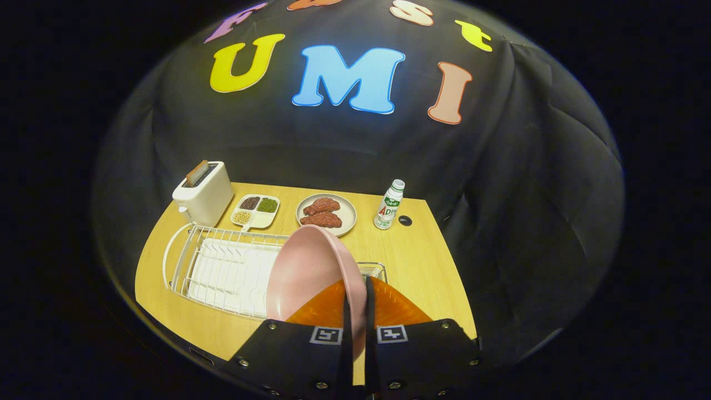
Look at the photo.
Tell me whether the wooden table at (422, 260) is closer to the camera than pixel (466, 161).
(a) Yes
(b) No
a

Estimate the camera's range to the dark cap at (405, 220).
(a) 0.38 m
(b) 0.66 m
b

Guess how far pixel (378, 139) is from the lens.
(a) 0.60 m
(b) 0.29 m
a

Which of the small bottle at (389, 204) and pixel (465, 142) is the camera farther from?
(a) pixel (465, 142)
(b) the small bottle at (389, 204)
a

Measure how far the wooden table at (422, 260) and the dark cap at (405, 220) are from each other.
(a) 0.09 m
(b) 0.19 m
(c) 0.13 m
b

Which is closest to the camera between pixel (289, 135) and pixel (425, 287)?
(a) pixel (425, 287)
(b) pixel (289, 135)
a

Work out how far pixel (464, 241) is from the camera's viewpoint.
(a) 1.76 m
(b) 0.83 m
b

